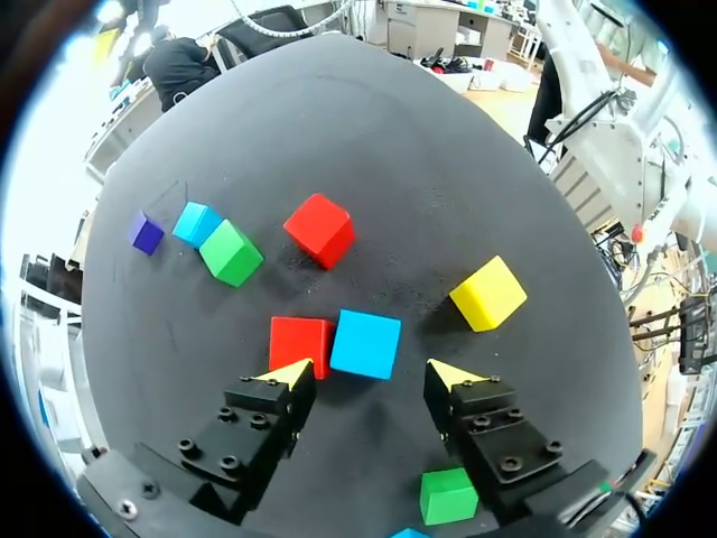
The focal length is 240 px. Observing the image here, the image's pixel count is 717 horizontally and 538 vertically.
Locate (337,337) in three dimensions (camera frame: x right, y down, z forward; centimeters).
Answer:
(-1.5, 3.1, 11.3)

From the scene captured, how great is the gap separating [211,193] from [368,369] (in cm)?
21.5

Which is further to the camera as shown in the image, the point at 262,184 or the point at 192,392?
the point at 262,184

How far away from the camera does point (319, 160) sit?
7.29 inches

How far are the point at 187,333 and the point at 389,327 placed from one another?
16.2 centimetres

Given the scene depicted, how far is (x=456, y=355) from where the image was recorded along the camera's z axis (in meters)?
0.134

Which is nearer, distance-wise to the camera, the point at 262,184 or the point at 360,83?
the point at 262,184

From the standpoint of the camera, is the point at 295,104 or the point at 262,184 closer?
the point at 262,184

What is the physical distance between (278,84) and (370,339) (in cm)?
36.2

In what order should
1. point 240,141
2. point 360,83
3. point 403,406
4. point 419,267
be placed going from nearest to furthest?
point 403,406 < point 419,267 < point 240,141 < point 360,83

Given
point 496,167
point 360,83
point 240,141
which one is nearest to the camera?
point 496,167

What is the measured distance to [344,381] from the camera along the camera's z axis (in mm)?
133

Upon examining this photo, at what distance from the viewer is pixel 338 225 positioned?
5.12 inches

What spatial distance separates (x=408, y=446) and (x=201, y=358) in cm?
16.1

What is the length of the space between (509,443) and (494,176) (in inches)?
7.78

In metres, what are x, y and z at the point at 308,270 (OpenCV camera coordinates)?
(-0.041, -0.002, 0.155)

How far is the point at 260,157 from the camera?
193mm

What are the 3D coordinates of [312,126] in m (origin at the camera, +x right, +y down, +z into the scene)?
(-0.058, -0.151, 0.202)

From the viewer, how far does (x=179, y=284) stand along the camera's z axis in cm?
15.9

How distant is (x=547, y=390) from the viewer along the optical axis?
119 millimetres

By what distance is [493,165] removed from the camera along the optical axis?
6.97 inches

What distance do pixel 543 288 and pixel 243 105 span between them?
1.327 feet

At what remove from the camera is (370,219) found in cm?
16.5
